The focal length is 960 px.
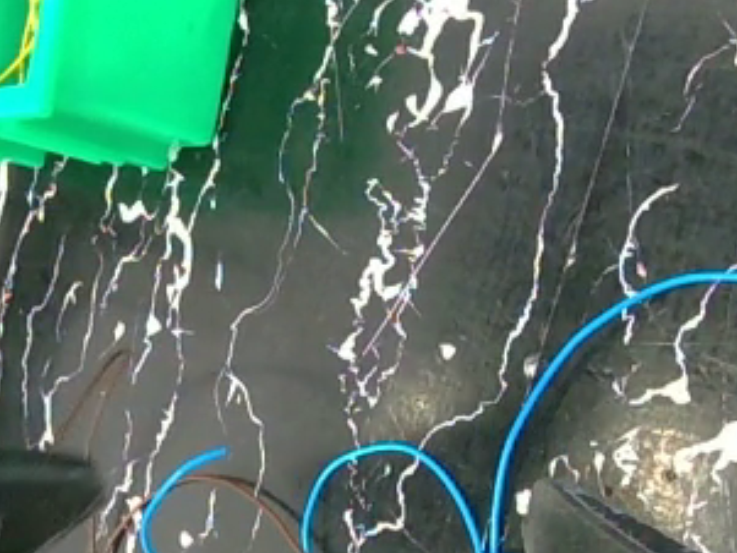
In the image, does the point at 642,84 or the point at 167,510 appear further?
the point at 167,510

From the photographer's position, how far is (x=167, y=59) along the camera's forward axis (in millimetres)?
330

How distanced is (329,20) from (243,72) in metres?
0.041

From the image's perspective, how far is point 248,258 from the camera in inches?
13.17

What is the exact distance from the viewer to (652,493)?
0.234 meters

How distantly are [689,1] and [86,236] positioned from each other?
250 mm

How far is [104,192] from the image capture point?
1.294ft

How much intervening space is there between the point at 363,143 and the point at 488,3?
55 millimetres

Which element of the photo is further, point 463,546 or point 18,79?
point 18,79

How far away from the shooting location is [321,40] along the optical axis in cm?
32.9

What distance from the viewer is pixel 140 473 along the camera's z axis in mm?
353

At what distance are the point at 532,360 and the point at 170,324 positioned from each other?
151 millimetres

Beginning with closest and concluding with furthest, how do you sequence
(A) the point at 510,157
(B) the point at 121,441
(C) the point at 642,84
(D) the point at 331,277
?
(C) the point at 642,84 < (A) the point at 510,157 < (D) the point at 331,277 < (B) the point at 121,441

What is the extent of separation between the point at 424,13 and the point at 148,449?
0.598ft

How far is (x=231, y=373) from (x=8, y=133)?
10.9 cm

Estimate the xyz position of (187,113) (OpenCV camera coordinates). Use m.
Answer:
(-0.064, -0.057, 0.341)

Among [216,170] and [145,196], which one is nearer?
[216,170]

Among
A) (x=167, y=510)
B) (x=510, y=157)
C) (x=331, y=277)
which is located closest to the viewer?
(x=510, y=157)

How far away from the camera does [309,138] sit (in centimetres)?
32.5

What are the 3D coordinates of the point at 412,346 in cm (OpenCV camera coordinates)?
(1.2, 2.1, 28.5)

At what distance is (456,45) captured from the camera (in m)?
0.293

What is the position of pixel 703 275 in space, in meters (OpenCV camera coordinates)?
(0.078, 0.000, 0.235)

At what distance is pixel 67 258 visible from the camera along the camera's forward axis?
1.328 feet
